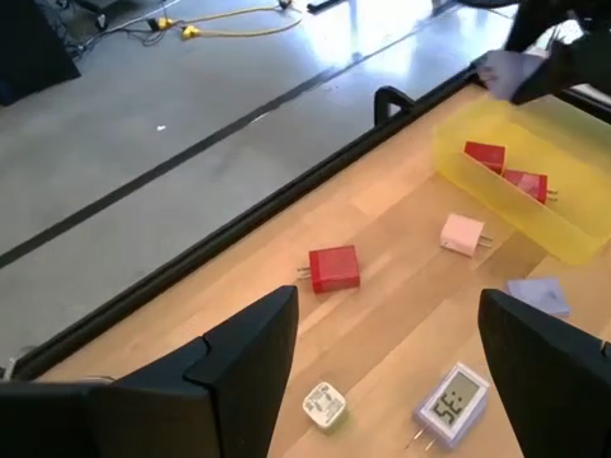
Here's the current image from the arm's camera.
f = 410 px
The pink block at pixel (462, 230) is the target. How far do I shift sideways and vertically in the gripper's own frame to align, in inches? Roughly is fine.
right: 5 in and down: 4 in

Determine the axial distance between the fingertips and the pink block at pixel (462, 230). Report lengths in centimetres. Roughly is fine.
37 cm

